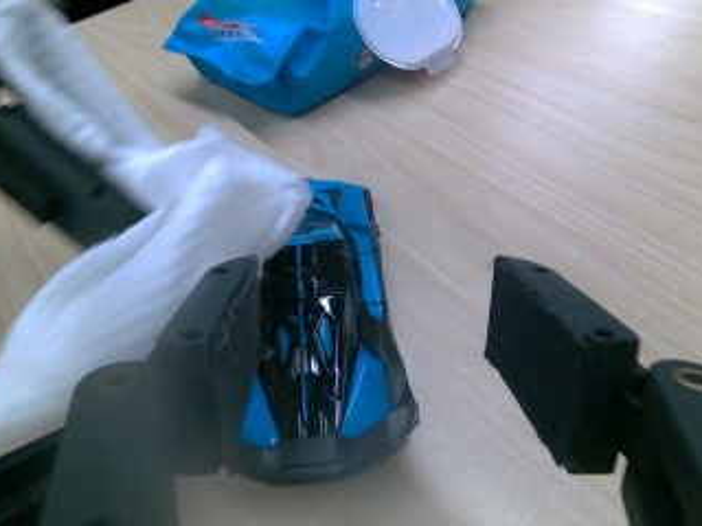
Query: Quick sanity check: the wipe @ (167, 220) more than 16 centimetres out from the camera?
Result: No
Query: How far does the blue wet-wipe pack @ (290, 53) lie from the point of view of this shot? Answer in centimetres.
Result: Roughly 28.2 centimetres
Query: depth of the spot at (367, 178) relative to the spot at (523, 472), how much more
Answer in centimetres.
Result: Roughly 10.4 centimetres
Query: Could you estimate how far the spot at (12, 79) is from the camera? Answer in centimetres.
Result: Roughly 10.8 centimetres
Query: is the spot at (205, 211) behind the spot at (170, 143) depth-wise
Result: No
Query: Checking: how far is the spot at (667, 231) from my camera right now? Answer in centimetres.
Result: Roughly 21.8 centimetres
